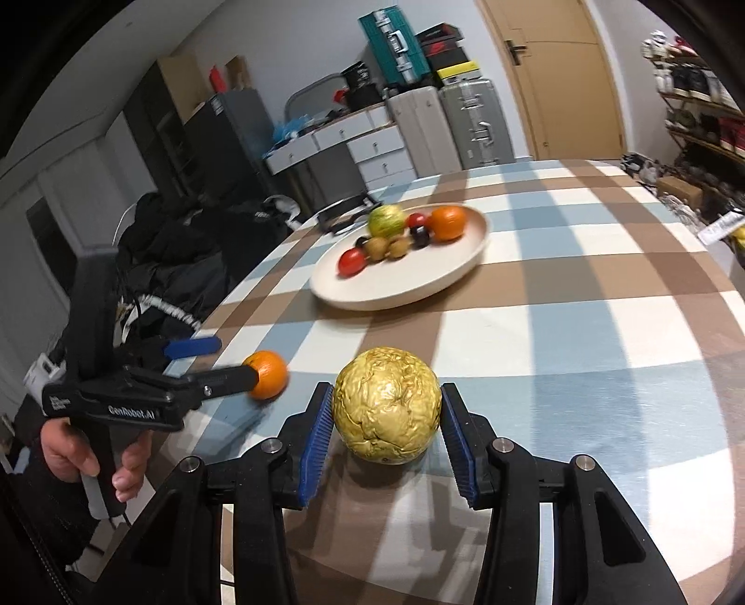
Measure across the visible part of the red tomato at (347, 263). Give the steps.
Actual size ≈ 3.3 cm
Edge pixels: (337, 268), (365, 256)
Apparent size = √((365 - 337)² + (268 - 256)²) = 30 px
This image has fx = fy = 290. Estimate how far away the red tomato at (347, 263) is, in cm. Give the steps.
Distance = focal length × actual size / apparent size = 290 × 3.3 / 30 = 31.9 cm
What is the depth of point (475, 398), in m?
0.16
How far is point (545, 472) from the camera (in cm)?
6.3
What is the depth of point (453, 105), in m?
1.32
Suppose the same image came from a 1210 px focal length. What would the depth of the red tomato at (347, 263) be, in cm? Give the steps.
Distance = focal length × actual size / apparent size = 1210 × 3.3 / 30 = 133.1 cm
